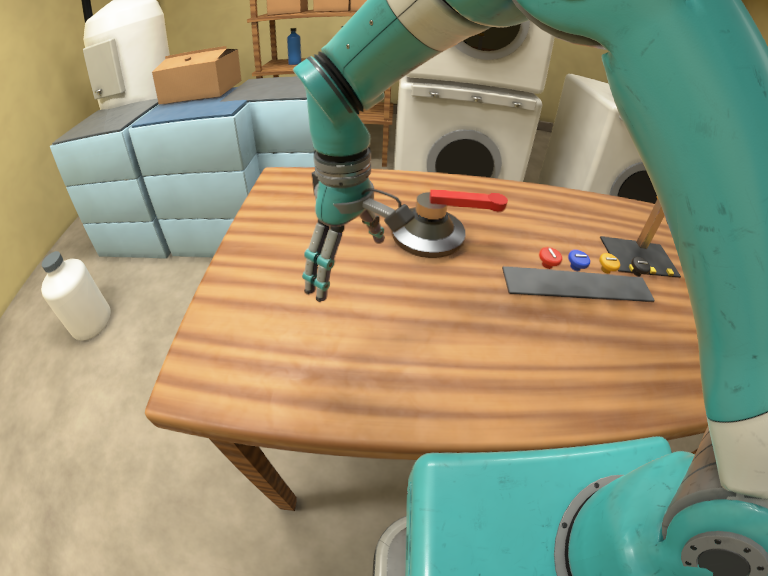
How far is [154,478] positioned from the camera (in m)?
1.038

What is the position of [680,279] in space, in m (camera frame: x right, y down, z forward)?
(0.701, -0.020, 0.699)

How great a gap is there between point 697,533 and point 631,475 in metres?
0.115

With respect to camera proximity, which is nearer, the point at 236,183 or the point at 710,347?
the point at 710,347

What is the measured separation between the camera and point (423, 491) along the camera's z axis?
0.291m

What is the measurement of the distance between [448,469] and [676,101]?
12.27 inches

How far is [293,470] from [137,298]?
119.6 cm

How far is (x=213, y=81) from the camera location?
1.397m

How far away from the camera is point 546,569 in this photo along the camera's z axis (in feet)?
0.765

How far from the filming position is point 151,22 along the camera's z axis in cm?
139.4

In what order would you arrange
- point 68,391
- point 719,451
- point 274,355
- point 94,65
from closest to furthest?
point 719,451, point 274,355, point 68,391, point 94,65

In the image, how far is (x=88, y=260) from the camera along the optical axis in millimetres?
1804

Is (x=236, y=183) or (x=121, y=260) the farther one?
(x=121, y=260)

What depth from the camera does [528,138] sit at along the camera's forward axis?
1.740m

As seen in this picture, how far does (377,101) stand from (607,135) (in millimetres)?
1814

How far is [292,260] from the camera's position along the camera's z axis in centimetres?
68.4

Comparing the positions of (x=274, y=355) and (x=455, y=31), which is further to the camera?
(x=274, y=355)

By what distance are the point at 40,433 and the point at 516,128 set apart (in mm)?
2657

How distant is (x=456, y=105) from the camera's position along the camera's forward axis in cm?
165.1

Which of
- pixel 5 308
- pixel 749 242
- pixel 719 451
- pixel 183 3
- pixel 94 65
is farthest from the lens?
pixel 183 3

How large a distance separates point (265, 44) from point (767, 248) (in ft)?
12.500

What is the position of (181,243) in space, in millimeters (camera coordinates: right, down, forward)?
(-1061, -233, 1771)

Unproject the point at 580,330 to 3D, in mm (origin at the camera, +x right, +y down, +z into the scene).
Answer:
(340, 74, 589)
